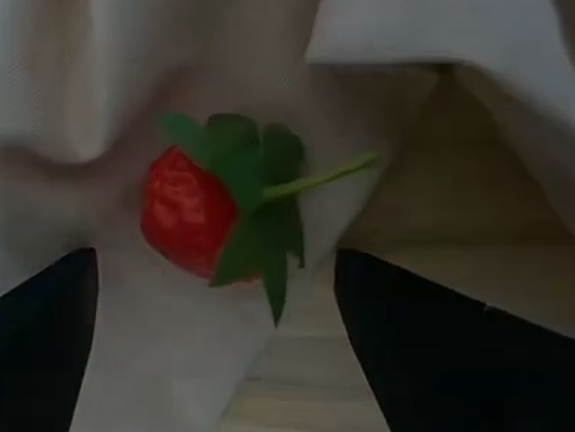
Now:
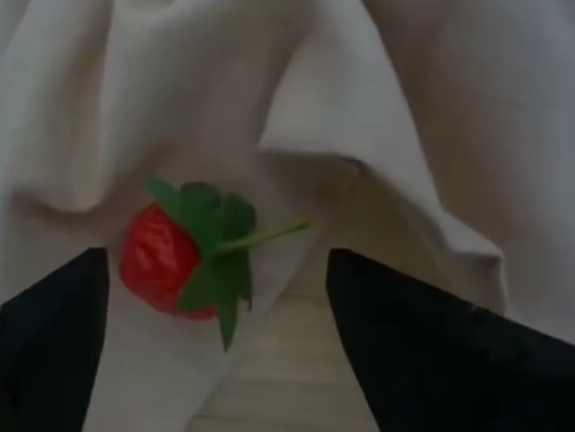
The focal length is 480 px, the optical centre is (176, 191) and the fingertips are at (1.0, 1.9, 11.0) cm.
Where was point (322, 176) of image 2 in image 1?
[390, 89]
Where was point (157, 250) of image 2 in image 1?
[181, 205]
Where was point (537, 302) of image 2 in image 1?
out of view
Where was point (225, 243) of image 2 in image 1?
[268, 189]
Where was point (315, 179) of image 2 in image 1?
[380, 94]
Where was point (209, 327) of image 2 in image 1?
[252, 290]
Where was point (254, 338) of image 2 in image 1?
[307, 293]
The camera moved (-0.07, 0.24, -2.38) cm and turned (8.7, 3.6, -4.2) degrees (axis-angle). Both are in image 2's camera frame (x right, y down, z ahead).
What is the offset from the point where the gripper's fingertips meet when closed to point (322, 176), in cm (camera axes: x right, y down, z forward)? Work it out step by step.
Same point in image 1: (390, 89)
Lens distortion: small
With the camera's turn undone = (390, 89) rotated by (-8.7, -3.6, 4.2) degrees = (355, 179)
Parallax in x = 355 - 322 = 33 px
Pixels from centre = 355 - 176 = 179 px
Depth = (focal length * move right - pixels from centre * move ahead) / parallax = (480 * (-0.07) - 179 * (-2.38)) / 33 = (-33.6 - (-426.02)) / 33 = 392.42 / 33 = 11.9 cm
Right of the camera = (x - centre x) * depth / focal length = (322 - 176) * 11.9 / 480 = 3.6 cm
Down from the camera = (y - centre y) * depth / focal length = (176 - 191) * 11.9 / 480 = -0.4 cm
Offset = (right, down, depth) - fingertips = (3.6, -0.4, 11.9) - (1.0, 1.9, 11.0) = (2.6, -2.3, 0.9) cm
Would the fingertips close on that exact spot? no
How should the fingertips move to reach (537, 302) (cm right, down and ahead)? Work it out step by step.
Same point in image 1: out of view, so can't triangulate
Estimated depth ~ 9.8 cm
Right of the camera ~ 7.5 cm
Down from the camera ~ 2.3 cm
Offset = (right, down, depth) - fingertips = (7.5, 2.3, 9.8) - (1.0, 1.9, 11.0) = (6.5, 0.4, -1.2) cm
Would the fingertips close on that exact spot? no
